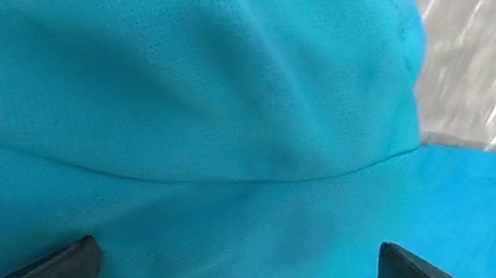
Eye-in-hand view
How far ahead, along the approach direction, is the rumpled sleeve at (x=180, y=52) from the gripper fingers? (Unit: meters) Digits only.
0.038
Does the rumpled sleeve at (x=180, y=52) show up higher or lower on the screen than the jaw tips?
higher
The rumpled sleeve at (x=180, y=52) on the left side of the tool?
yep
